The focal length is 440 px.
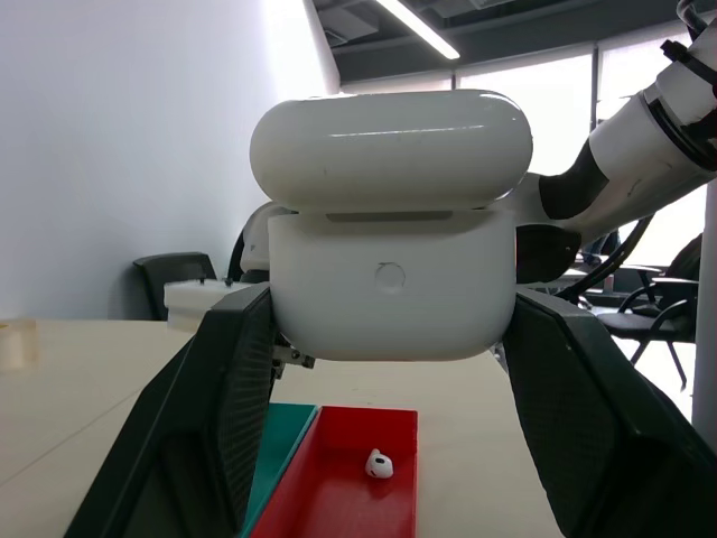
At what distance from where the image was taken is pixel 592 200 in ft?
0.923

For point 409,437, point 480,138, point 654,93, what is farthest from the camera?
point 409,437

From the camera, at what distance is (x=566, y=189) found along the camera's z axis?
11.39 inches

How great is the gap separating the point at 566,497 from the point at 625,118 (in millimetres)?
271

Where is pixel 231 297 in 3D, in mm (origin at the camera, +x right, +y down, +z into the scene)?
(-26, 6, 91)

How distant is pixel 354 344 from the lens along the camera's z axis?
0.286 ft

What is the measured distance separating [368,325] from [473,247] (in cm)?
2.5

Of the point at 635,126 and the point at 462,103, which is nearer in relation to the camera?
the point at 462,103

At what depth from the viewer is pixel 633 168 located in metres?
0.263

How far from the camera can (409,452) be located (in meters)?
0.343

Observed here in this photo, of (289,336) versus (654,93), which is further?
(654,93)

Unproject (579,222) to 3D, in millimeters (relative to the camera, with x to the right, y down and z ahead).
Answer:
(147, -32, 290)

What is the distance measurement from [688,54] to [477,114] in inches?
10.38

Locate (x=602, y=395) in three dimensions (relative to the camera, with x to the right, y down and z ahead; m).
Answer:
(0.034, 0.017, 0.060)

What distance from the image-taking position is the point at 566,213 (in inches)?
11.47

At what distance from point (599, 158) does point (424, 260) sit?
245 millimetres

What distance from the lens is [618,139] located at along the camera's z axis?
0.267 meters

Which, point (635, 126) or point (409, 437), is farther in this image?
point (409, 437)

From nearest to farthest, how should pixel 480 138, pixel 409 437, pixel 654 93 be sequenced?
pixel 480 138 < pixel 654 93 < pixel 409 437

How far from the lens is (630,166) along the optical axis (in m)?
0.263

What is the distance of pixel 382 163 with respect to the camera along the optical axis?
76mm

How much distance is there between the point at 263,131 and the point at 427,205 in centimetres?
3.2
